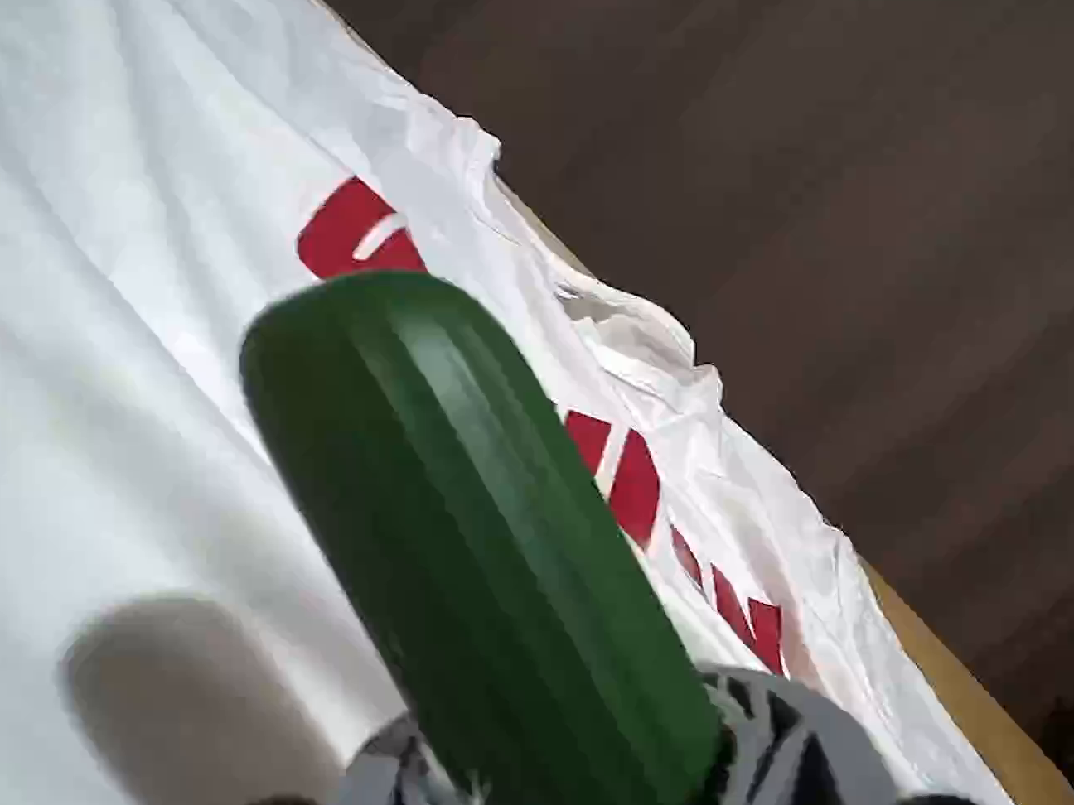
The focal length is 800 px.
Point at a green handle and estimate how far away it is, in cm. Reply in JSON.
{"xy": [426, 459], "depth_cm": 8.1}
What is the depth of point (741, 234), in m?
1.060
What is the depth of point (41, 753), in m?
0.090
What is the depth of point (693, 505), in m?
0.326
